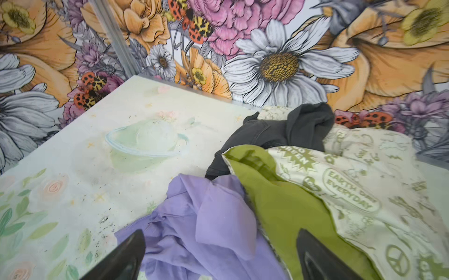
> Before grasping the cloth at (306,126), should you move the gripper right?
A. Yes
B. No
A
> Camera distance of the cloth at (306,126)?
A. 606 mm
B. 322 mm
B
